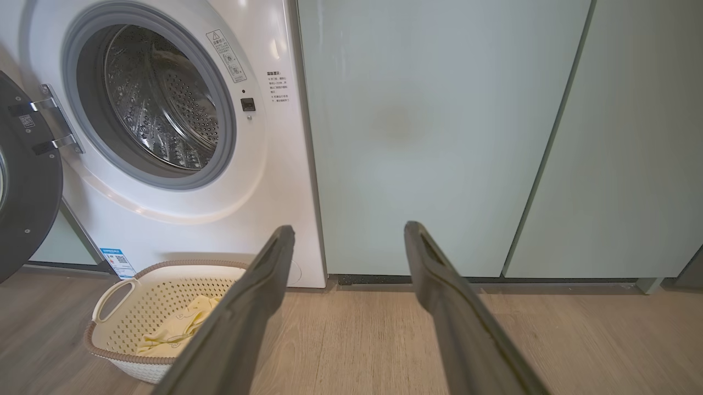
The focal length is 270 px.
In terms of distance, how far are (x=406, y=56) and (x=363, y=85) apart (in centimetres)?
7.7

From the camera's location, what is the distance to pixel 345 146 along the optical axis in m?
0.490

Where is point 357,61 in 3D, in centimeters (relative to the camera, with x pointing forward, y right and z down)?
(41.6, 1.0, -20.8)

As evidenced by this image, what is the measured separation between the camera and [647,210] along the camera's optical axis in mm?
519

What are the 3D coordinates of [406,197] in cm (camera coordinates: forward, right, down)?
(53.8, 11.0, 0.3)

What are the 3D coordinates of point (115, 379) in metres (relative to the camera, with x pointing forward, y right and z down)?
(0.535, -0.494, 0.386)

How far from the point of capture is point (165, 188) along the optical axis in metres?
0.586

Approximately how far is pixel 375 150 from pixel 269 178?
0.701ft

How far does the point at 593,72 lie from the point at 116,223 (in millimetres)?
996

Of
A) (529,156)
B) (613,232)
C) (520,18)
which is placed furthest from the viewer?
(613,232)

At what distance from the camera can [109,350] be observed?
0.485m

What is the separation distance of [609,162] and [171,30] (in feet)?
2.579

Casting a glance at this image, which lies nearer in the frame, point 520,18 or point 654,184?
point 520,18

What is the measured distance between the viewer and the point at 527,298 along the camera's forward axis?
0.682 m

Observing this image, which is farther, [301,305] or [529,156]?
[301,305]

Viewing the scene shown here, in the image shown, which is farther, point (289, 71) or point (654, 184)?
point (654, 184)

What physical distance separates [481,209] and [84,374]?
916 millimetres

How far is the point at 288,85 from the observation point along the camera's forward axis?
43.9 cm

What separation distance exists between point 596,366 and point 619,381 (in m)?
0.044

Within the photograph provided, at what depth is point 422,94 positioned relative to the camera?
43.5cm

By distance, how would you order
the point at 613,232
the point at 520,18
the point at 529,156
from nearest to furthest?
the point at 520,18
the point at 529,156
the point at 613,232

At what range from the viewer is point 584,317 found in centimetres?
62.6

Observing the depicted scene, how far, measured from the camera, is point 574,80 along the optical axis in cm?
40.8
